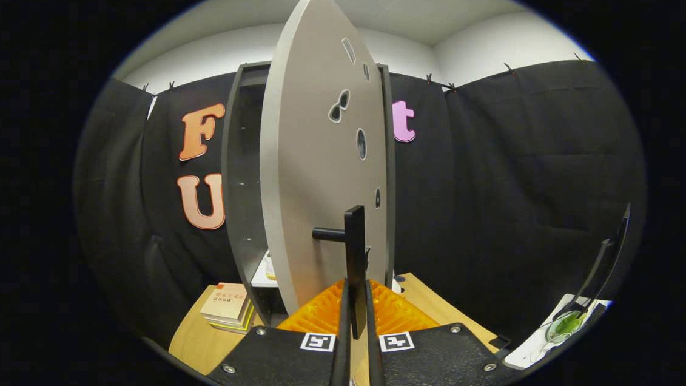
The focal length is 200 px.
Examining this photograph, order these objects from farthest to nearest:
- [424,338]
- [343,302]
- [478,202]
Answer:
[478,202], [343,302], [424,338]

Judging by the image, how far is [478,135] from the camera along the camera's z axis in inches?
37.70

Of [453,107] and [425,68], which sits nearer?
[453,107]

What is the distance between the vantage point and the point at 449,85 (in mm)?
1105

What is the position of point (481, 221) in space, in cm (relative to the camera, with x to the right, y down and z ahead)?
(81.3, 18.6, 95.8)

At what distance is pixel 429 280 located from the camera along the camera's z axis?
110.5cm

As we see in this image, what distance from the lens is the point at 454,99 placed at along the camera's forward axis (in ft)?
3.51

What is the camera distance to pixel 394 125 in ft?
3.33

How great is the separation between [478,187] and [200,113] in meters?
1.65

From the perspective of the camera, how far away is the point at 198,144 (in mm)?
800

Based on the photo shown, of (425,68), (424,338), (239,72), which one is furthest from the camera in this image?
(425,68)

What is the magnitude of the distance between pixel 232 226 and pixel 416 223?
96.0 centimetres

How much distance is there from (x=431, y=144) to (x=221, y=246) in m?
1.35

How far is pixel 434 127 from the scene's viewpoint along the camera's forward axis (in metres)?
1.07

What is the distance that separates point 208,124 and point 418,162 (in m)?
1.18

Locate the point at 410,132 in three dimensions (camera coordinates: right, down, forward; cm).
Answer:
(38.1, -40.2, 103.8)

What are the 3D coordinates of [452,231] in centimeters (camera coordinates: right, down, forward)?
(69.8, 28.1, 111.7)

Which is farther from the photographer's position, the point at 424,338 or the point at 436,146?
the point at 436,146

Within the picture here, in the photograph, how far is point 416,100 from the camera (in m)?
1.05

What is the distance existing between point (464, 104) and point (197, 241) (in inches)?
74.50

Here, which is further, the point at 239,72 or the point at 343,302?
the point at 239,72

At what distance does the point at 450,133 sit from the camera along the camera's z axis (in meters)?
1.10

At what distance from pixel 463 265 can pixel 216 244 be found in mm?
1482
